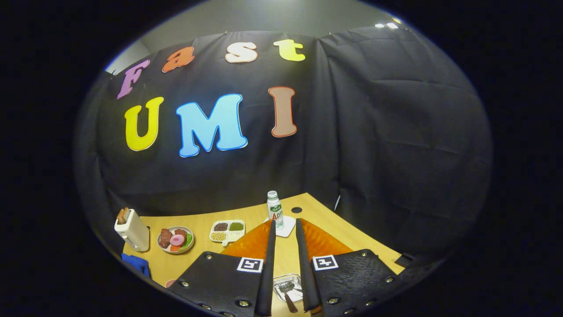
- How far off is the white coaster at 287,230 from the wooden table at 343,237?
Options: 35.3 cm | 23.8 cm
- 23.8 cm
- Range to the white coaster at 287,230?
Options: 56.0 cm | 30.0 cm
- 56.0 cm
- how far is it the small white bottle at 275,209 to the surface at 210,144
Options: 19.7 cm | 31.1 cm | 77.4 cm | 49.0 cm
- 49.0 cm
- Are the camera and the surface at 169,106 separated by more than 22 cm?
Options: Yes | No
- Yes
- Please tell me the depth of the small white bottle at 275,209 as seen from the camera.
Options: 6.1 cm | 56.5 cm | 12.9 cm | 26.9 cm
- 56.5 cm
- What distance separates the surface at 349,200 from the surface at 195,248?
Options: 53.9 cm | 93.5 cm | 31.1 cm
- 93.5 cm
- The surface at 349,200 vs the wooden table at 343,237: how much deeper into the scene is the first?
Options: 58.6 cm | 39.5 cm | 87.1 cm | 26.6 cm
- 39.5 cm
